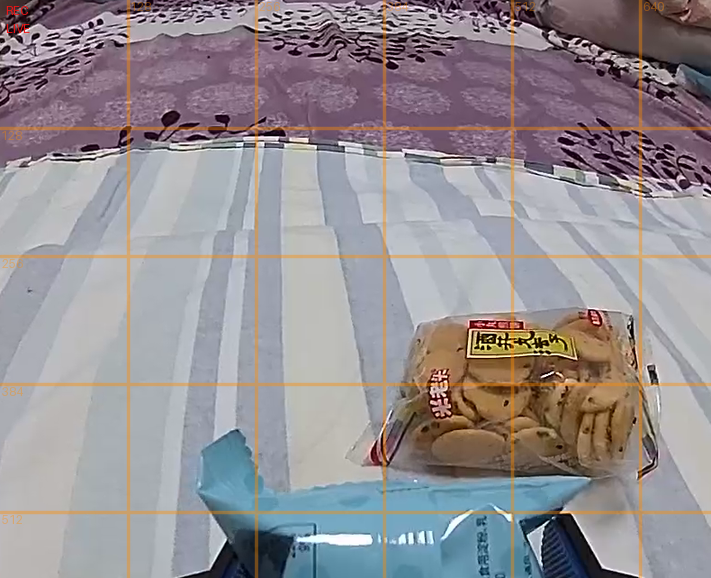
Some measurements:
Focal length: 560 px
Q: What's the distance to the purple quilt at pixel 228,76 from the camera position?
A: Around 0.684 meters.
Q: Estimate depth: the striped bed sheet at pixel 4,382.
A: I'd say 0.206 meters.
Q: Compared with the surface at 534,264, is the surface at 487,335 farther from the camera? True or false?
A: false
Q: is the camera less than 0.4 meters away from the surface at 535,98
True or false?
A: false
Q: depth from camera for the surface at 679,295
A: It's roughly 0.293 meters from the lens.
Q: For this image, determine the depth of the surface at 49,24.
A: About 0.918 meters.
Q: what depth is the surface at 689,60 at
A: It's about 1.039 meters away.
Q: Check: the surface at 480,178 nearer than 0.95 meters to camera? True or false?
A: true
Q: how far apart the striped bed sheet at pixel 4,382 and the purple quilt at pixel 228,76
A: ~0.575 meters
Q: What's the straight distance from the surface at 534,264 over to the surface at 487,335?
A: Roughly 0.129 meters in a straight line.
